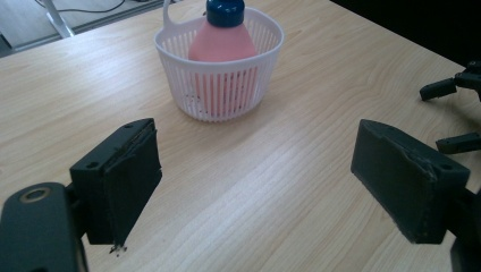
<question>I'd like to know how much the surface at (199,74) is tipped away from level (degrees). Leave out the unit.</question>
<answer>87</answer>
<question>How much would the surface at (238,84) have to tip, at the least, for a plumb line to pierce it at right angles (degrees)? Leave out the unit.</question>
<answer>89</answer>
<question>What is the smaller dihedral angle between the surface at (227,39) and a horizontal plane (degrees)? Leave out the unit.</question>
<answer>68</answer>
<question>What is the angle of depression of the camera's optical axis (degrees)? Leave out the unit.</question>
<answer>54</answer>
